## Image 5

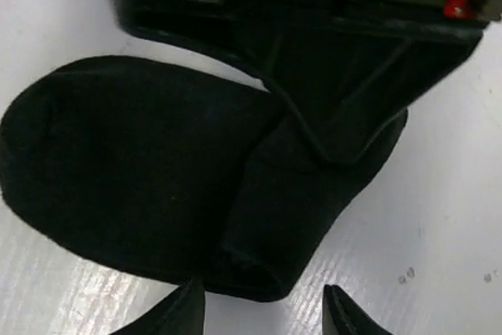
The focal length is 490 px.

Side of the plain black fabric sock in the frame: left.
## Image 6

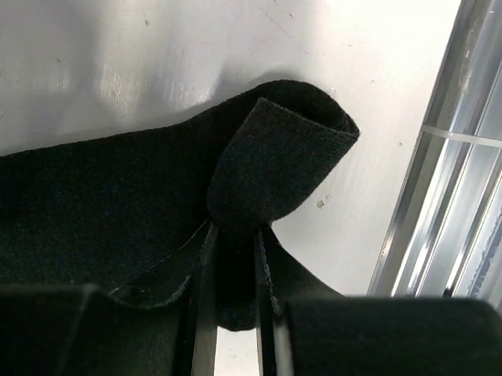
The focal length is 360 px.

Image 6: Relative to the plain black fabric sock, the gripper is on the right.
